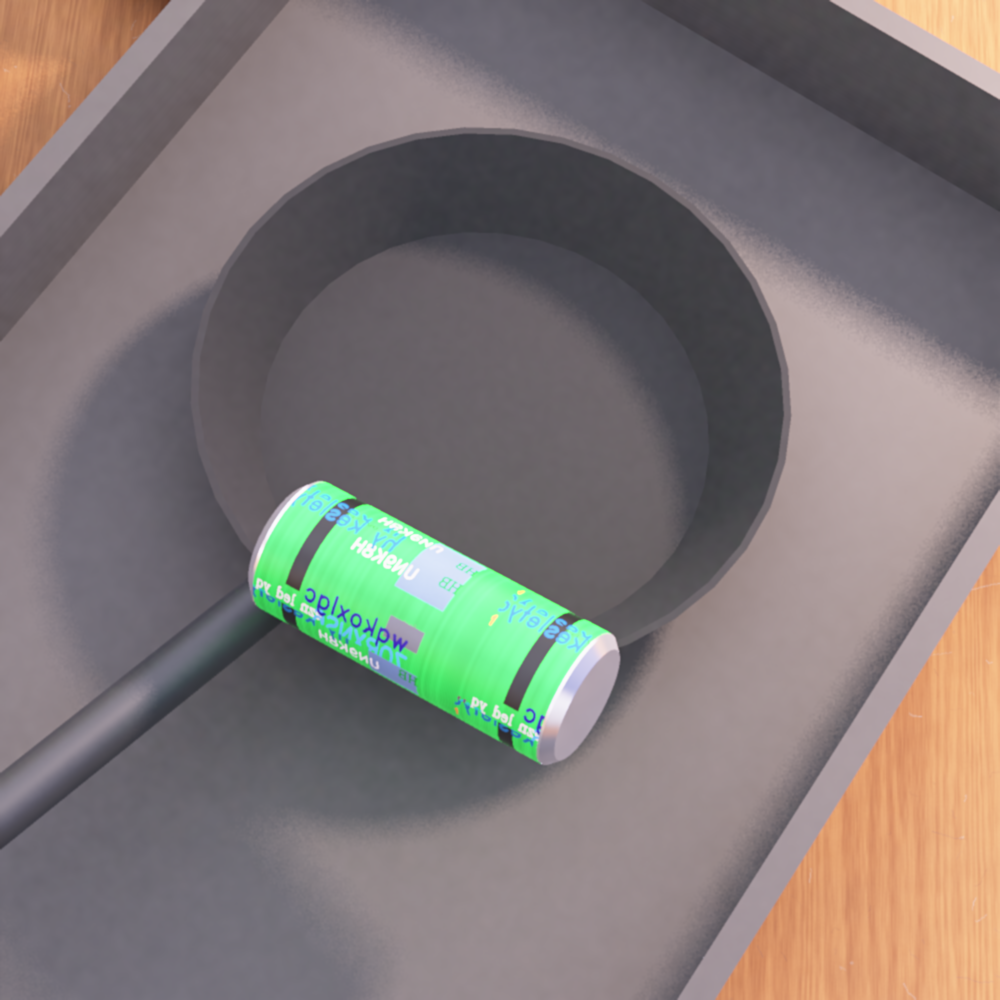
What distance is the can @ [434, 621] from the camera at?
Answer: 932 millimetres
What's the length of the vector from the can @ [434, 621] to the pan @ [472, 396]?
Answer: 175 millimetres
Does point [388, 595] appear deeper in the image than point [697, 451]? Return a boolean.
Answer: false
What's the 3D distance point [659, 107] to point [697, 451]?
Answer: 169 millimetres
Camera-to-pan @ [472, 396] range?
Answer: 1083 millimetres
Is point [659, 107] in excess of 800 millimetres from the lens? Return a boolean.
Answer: true
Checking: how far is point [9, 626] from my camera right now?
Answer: 1032 millimetres
